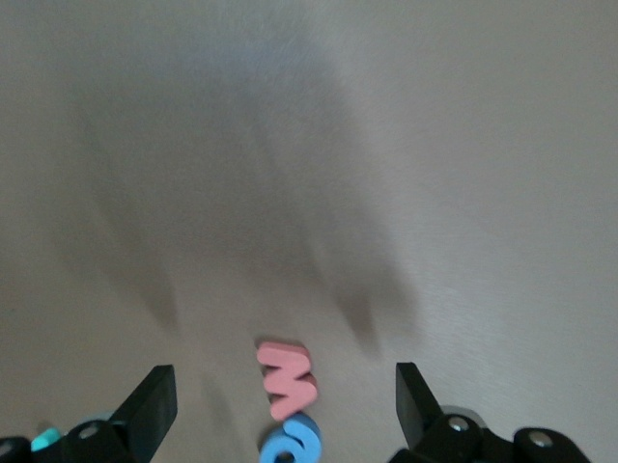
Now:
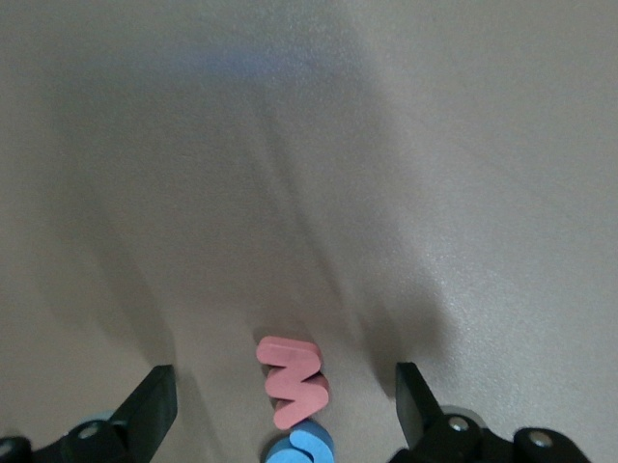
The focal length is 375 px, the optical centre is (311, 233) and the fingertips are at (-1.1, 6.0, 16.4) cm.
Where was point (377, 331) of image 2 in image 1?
[359, 330]
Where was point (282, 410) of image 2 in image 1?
[277, 404]
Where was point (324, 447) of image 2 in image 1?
[313, 435]
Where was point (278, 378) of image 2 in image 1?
[274, 377]
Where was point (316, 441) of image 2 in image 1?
[306, 430]
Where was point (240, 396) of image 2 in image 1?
[241, 390]
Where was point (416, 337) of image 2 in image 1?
[394, 333]
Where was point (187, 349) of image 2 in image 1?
[192, 340]
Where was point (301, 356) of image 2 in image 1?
[294, 358]
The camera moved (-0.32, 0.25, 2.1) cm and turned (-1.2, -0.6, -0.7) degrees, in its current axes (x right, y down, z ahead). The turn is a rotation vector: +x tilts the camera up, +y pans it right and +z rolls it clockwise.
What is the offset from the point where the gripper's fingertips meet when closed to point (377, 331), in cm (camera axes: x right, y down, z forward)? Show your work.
Match in image 1: (359, 330)
Lens distortion: small
Corrected for the turn = (359, 330) rotated by (1.2, 0.6, 0.7) degrees = (362, 322)
Shift in x = 362 − 377 = -15 px
Pixels from centre = 362 − 311 = 51 px
Depth = (focal length × move right − pixels from centre × move ahead) ÷ shift = (375 × (-0.32) − 51 × 2.1) ÷ (-15) = (-120 − 107.1) ÷ (-15) = -227.1 ÷ (-15) = 15.1 cm
Right of the camera = (x − centre x) × depth ÷ focal length = (377 − 311) × 15.1 ÷ 375 = 2.7 cm
Down from the camera = (y − centre y) × depth ÷ focal length = (331 − 233) × 15.1 ÷ 375 = 3.9 cm
From the fingertips = (right, down, depth) − fingertips = (2.7, 3.9, 15.1) − (-1.1, 6.0, 16.4) = (3.8, -2.1, -1.3) cm
Between the fingers? no
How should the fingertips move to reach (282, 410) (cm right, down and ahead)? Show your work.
Match in image 1: (277, 404)
Lens distortion: small
Corrected for the turn = (277, 404) rotated by (1.2, 0.6, 0.7) degrees = (279, 394)
Shift in y = 394 − 410 = -16 px
Pixels from centre = 394 − 233 = 161 px
Depth = (focal length × move down − pixels from centre × move ahead) ÷ shift = (375 × 0.25 − 161 × 2.1) ÷ (-16) = (93.75 − 338.1) ÷ (-16) = -244.35 ÷ (-16) = 15.3 cm
Right of the camera = (x − centre x) × depth ÷ focal length = (282 − 311) × 15.3 ÷ 375 = -1.2 cm
Down from the camera = (y − centre y) × depth ÷ focal length = (410 − 233) × 15.3 ÷ 375 = 7.2 cm
From the fingertips = (right, down, depth) − fingertips = (-1.2, 7.2, 15.3) − (-1.1, 6.0, 16.4) = (-0.1, 1.2, -1.1) cm
Between the fingers? maybe
